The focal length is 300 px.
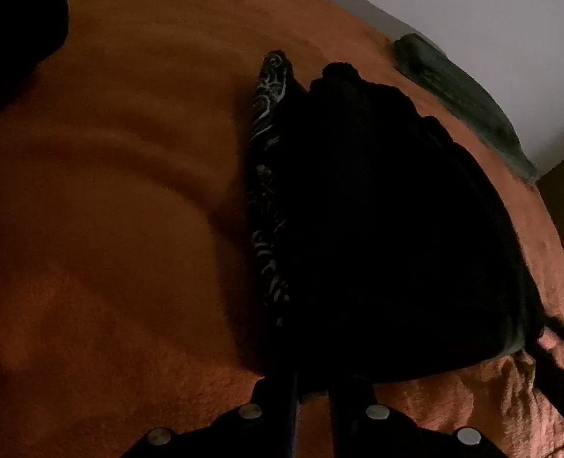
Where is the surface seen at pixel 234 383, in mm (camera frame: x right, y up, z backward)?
(-24, -72, -128)

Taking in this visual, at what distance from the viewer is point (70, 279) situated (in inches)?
4.73

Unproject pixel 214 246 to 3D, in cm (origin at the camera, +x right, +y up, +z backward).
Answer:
(-3.7, -0.9, -16.2)

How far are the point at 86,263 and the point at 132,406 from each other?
7.2cm

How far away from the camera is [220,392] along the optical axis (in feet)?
0.404

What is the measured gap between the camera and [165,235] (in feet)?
0.506

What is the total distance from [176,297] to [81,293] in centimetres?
5.0

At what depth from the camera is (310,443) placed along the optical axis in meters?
0.127

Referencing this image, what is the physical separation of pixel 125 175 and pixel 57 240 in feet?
0.185

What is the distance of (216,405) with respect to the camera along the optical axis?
119 mm

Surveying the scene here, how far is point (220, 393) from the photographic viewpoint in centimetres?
12.3

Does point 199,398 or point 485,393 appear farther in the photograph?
point 485,393

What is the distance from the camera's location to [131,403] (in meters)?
0.105

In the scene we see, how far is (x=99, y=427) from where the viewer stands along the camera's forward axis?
0.092m

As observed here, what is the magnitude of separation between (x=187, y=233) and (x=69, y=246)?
6.7 centimetres

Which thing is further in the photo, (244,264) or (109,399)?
(244,264)

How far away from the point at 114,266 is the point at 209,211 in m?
0.063

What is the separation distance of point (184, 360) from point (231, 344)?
0.025 m

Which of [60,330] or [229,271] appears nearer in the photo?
[60,330]

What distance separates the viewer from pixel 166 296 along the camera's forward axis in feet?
0.452

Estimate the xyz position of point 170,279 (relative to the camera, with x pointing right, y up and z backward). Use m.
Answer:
(-0.057, -0.024, -0.143)
